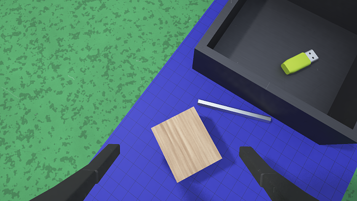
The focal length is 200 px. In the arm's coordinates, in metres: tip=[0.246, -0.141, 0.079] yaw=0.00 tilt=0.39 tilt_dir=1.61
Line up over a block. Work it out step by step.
Block: at (186, 143)
Where the gripper would land: (180, 149)
Gap right in the image ≈ 0.005 m
Gap up in the image ≈ 0.005 m
Image right, in the arm's axes = (cos(yaw), sin(yaw)) = (cos(0.00), sin(0.00)) = (1.000, 0.000)
Image up, in the arm's axes = (-sin(yaw), cos(yaw)) = (0.000, 1.000)
Move = gap right × image right + gap up × image up = 0.005 × (1.000, 0.000) + 0.005 × (0.000, 1.000) = (0.005, 0.005) m
Goal = tip + move = (0.246, -0.141) + (0.005, 0.005) = (0.251, -0.136) m
Distance to move = √(0.005² + 0.005²) = 0.007 m
Lined up to begin with (within 0.02 m)? 0.007 < 0.02, so yes
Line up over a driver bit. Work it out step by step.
Driver bit: at (234, 110)
Where the gripper would land: (180, 149)
Gap right in the image ≈ 0.055 m
Gap up in the image ≈ 0.041 m
Image right, in the arm's axes = (cos(yaw), sin(yaw)) = (cos(0.00), sin(0.00)) = (1.000, 0.000)
Image up, in the arm's axes = (-sin(yaw), cos(yaw)) = (0.000, 1.000)
Move = gap right × image right + gap up × image up = 0.055 × (1.000, 0.000) + 0.041 × (0.000, 1.000) = (0.055, 0.041) m
Goal = tip + move = (0.246, -0.141) + (0.055, 0.041) = (0.301, -0.100) m
Distance to move = √(0.055² + 0.041²) = 0.069 m
Lined up to begin with (within 0.02 m)? 0.069 ≥ 0.02, so no
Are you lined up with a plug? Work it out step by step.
Plug: at (299, 62)
Where the gripper would land: (180, 149)
Gap right in the image ≈ 0.124 m
Gap up in the image ≈ 0.093 m
Image right, in the arm's axes = (cos(yaw), sin(yaw)) = (cos(0.00), sin(0.00)) = (1.000, 0.000)
Image up, in the arm's axes = (-sin(yaw), cos(yaw)) = (0.000, 1.000)
Move = gap right × image right + gap up × image up = 0.124 × (1.000, 0.000) + 0.093 × (0.000, 1.000) = (0.124, 0.093) m
Goal = tip + move = (0.246, -0.141) + (0.124, 0.093) = (0.370, -0.048) m
Distance to move = √(0.124² + 0.093²) = 0.155 m
Lined up (within 0.02 m)? 0.155 ≥ 0.02, so no
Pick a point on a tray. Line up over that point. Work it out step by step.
Tray: at (277, 41)
Where the gripper would land: (180, 149)
Gap right in the image ≈ 0.109 m
Gap up in the image ≈ 0.123 m
Image right, in the arm's axes = (cos(yaw), sin(yaw)) = (cos(0.00), sin(0.00)) = (1.000, 0.000)
Image up, in the arm's axes = (-sin(yaw), cos(yaw)) = (0.000, 1.000)
Move = gap right × image right + gap up × image up = 0.109 × (1.000, 0.000) + 0.123 × (0.000, 1.000) = (0.109, 0.123) m
Goal = tip + move = (0.246, -0.141) + (0.109, 0.123) = (0.355, -0.018) m
Distance to move = √(0.109² + 0.123²) = 0.164 m
Lined up to begin with (within 0.02 m)? 0.164 ≥ 0.02, so no
